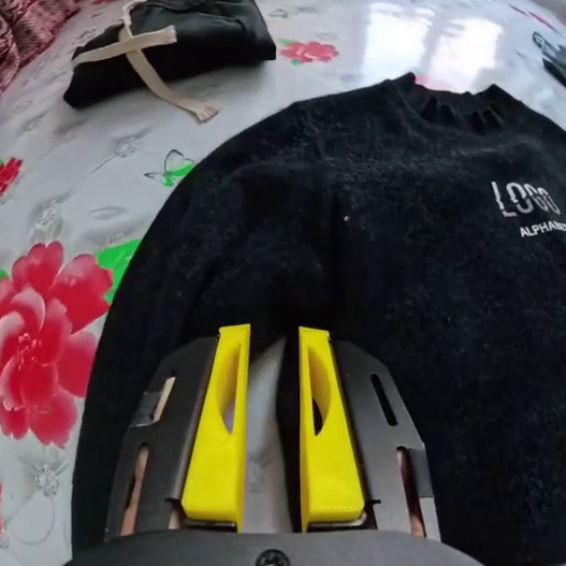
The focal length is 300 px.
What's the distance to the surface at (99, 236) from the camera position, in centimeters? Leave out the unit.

23.8

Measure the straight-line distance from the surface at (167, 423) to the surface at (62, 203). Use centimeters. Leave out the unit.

29.0

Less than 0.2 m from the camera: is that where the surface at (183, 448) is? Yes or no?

yes

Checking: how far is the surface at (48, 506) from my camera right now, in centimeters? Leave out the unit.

15.6

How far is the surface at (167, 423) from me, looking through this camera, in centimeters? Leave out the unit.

7.3

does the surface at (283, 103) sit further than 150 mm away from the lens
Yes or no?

yes

